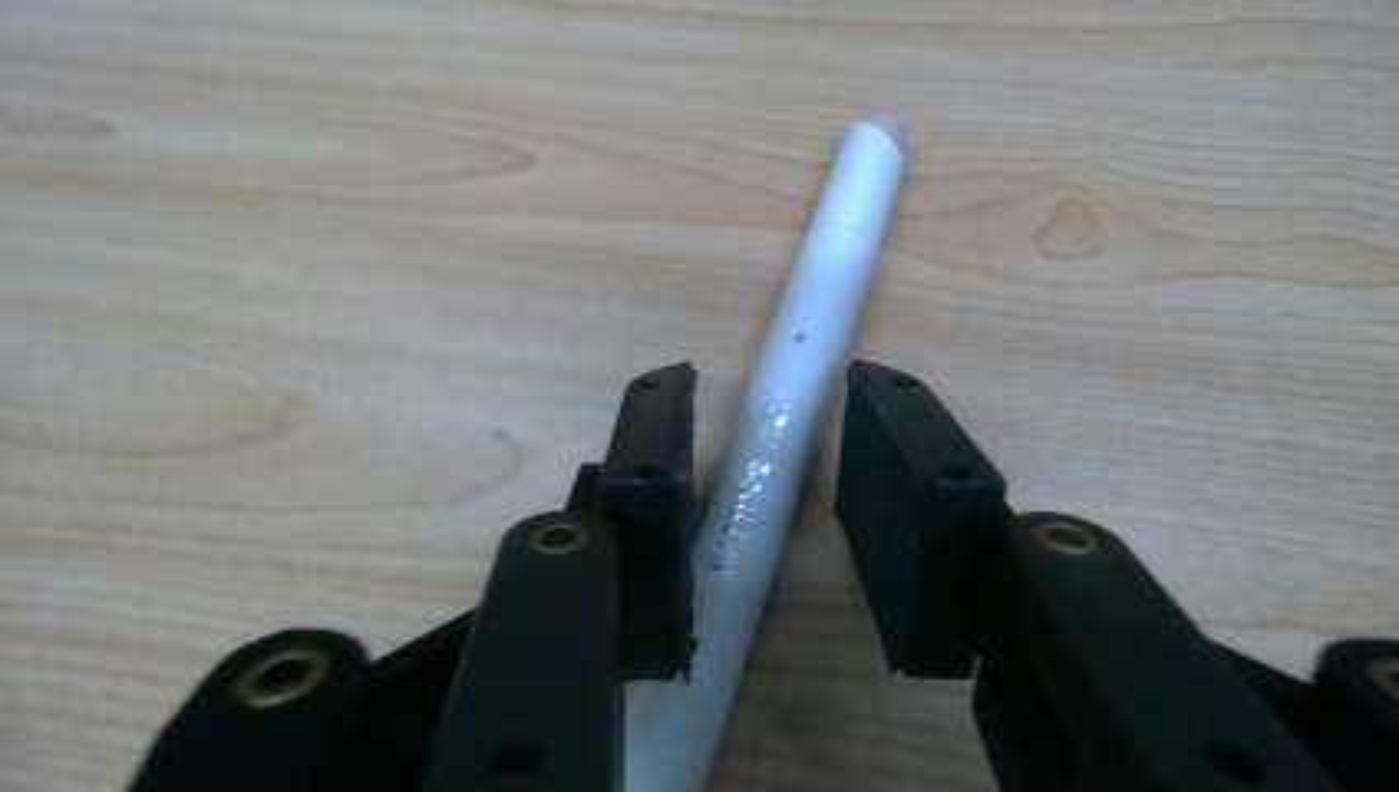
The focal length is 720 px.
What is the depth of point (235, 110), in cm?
15.9
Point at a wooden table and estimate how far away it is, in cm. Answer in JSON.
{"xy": [249, 249], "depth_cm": 14.1}
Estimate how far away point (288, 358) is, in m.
0.129
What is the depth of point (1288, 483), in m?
0.107
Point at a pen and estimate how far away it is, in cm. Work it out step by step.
Location: (790, 443)
Edges: (731, 444), (806, 470)
Size in the image = sqrt((806 - 731)^2 + (470 - 444)^2) = 79 px
True size: about 1.1 cm
Distance = focal length * true size / size in the image = 720 * 1.1 / 79 = 10.0 cm
